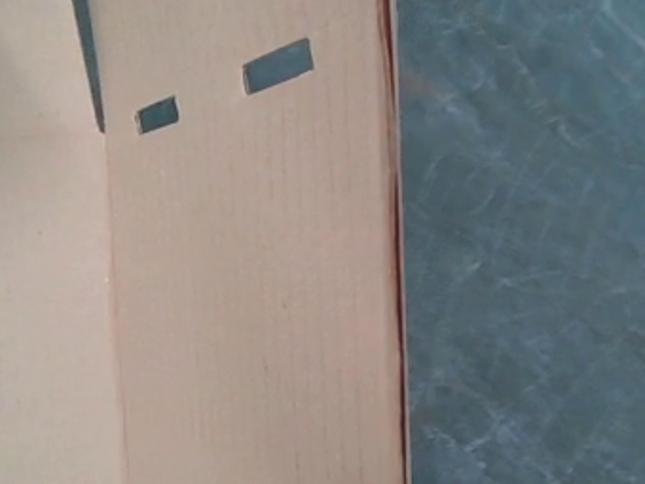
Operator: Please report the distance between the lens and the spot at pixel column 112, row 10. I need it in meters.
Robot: around 0.171 m
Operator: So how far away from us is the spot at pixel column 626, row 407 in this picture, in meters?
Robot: around 0.266 m
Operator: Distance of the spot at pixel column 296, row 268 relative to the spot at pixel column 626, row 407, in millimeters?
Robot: around 188 mm
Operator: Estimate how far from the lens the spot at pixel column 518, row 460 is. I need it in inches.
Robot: around 9.9 in
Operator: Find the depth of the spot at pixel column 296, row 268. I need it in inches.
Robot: around 5.2 in
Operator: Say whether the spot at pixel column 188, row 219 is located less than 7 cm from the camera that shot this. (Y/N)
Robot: N
